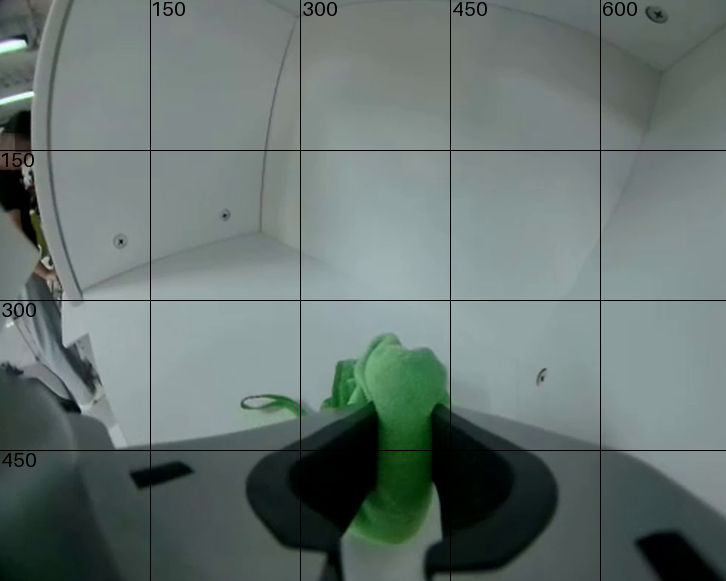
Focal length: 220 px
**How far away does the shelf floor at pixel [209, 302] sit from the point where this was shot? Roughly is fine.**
8 inches

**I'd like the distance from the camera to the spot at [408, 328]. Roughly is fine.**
9 inches

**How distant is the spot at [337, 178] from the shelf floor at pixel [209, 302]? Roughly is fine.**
7 inches

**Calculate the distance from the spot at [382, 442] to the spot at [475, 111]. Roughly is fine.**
9 inches

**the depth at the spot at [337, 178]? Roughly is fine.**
9 inches

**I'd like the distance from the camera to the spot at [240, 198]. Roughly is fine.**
11 inches

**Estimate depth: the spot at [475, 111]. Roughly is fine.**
6 inches

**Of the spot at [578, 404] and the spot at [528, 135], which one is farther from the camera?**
The spot at [528, 135]

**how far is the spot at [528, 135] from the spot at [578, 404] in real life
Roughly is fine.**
8 inches

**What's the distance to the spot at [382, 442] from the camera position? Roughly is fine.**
4 inches

